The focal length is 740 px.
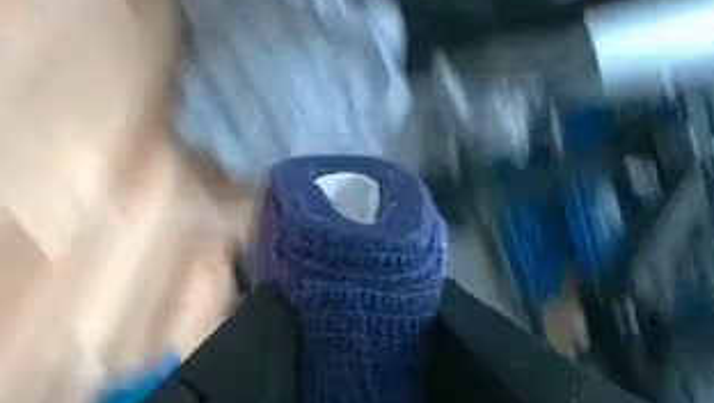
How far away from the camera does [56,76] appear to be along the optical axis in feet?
1.633

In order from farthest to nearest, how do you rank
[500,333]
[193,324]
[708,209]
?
[708,209] > [193,324] > [500,333]

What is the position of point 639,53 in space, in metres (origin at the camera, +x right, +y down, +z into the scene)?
(1.978, -1.041, 5.364)

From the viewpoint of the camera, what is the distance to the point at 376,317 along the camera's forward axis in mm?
96

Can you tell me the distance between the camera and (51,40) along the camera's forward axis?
0.501 metres

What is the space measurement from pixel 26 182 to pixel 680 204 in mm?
5652

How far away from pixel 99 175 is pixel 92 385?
0.488 feet

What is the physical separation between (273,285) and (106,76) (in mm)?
496

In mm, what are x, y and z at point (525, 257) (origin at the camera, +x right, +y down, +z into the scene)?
(1258, 422, 5738)

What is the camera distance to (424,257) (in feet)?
0.318

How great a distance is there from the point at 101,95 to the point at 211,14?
5.58 inches

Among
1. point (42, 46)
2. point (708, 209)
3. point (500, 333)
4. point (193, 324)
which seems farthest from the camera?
point (708, 209)

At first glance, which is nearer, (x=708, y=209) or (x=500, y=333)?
(x=500, y=333)

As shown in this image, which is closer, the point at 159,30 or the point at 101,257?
the point at 101,257

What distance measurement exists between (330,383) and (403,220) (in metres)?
0.024

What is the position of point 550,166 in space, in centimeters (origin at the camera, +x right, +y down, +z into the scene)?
(142.9, -26.6, 566.2)

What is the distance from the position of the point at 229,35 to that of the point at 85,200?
0.200m

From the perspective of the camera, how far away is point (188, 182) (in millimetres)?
639

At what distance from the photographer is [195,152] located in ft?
2.148

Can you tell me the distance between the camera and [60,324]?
467 mm

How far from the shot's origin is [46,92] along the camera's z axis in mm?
488

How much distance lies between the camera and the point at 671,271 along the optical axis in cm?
555.8

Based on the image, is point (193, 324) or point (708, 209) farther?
point (708, 209)
